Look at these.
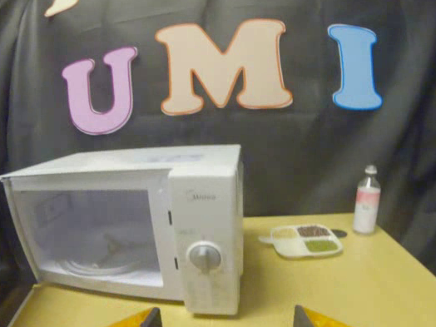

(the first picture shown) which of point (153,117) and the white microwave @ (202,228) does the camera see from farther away point (153,117)
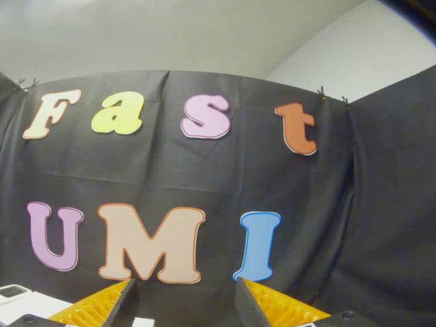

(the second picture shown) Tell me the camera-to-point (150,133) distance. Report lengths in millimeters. 756 millimetres
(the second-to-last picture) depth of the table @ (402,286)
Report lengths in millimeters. 374 millimetres
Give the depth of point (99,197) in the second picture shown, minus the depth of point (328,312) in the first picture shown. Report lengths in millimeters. 299 millimetres
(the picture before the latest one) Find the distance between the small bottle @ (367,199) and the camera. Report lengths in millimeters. 610 millimetres
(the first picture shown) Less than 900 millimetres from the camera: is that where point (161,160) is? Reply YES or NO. YES
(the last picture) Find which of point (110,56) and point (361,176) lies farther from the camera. point (110,56)
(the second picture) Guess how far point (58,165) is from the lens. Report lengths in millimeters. 642 millimetres
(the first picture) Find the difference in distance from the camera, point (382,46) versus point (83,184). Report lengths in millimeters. 285 millimetres
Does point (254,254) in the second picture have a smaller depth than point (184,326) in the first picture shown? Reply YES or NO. NO
